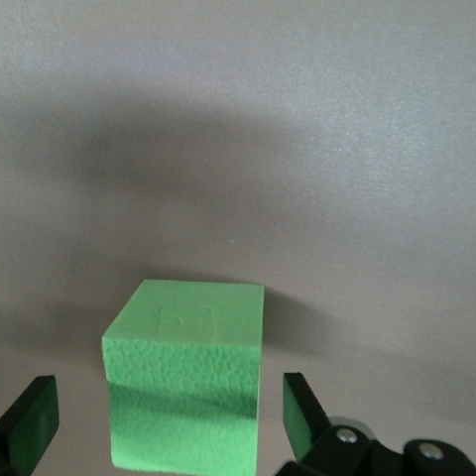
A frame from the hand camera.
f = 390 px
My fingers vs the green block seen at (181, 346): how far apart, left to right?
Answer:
Right: 0.005 m
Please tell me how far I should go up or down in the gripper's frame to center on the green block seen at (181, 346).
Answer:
Up: 0.026 m
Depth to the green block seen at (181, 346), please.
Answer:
Roughly 0.133 m
